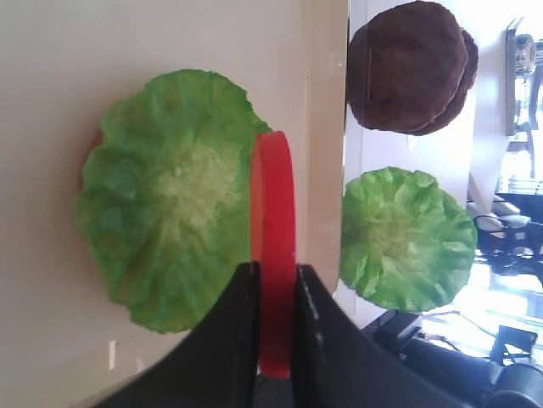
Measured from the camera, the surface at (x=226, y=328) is 8.2 centimetres away.
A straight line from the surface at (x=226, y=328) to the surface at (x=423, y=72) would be 25.4 centimetres long.
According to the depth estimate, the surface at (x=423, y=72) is 28.5 centimetres from the camera.
